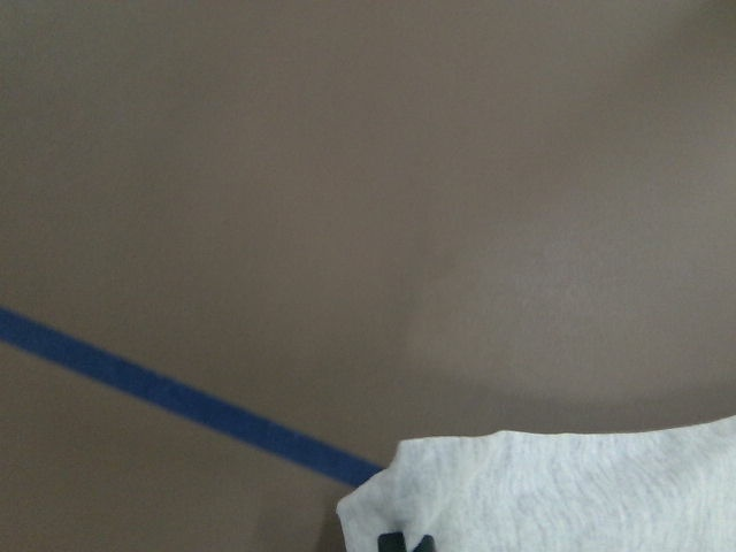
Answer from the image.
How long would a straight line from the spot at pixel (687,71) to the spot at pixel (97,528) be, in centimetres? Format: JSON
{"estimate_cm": 35.8}

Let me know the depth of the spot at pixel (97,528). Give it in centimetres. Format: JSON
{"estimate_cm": 17.3}

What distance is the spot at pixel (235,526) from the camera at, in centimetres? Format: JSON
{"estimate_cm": 18.2}

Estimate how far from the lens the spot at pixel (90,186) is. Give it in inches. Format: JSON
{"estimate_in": 8.1}

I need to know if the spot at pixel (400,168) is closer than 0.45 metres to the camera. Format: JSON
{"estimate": true}

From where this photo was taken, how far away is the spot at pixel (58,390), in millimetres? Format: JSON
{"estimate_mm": 183}

